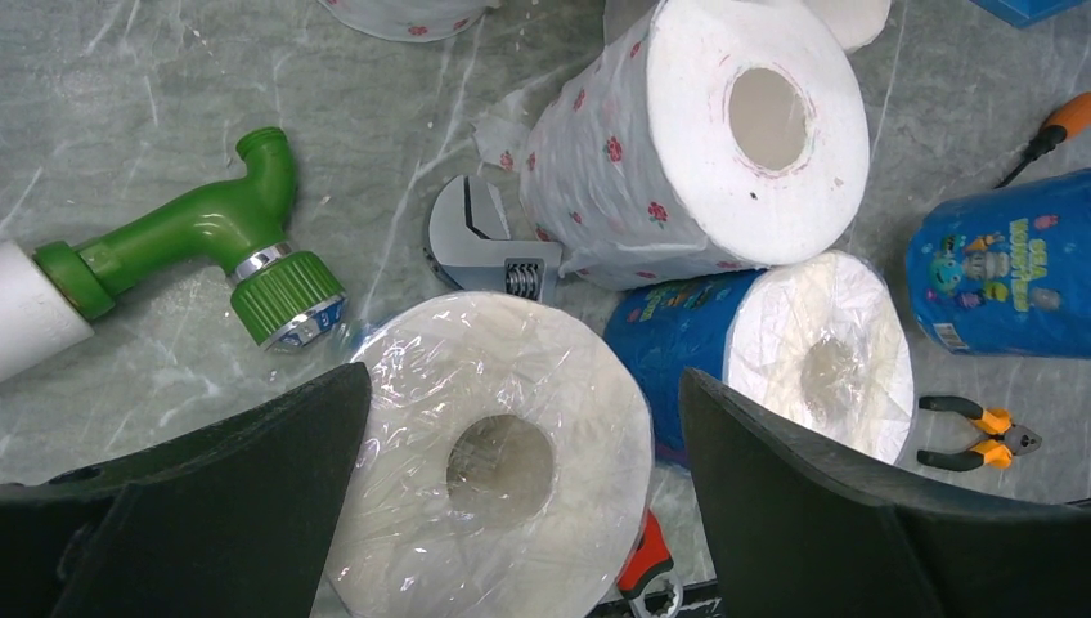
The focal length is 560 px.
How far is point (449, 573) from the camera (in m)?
0.158
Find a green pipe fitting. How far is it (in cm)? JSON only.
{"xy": [221, 222], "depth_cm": 20.7}
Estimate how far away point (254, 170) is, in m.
0.221
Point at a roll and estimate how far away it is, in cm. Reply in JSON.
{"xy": [695, 170], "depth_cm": 19.0}
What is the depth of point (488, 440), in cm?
16.7
